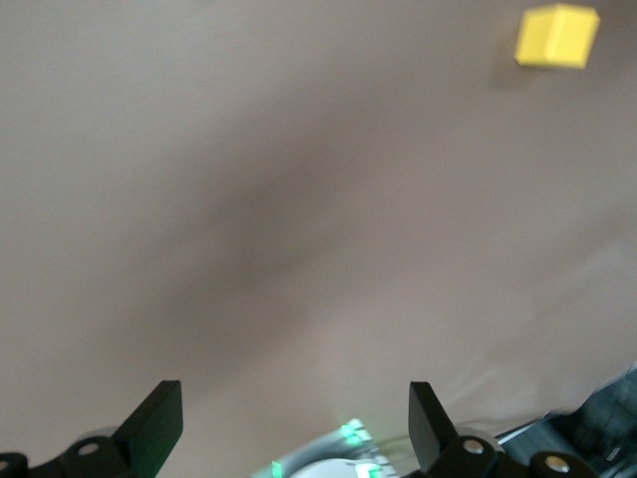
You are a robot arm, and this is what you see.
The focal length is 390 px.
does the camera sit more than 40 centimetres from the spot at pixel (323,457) yes
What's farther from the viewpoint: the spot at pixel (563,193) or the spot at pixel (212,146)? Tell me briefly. The spot at pixel (563,193) is more distant.
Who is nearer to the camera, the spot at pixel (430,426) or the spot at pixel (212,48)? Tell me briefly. The closer one is the spot at pixel (430,426).
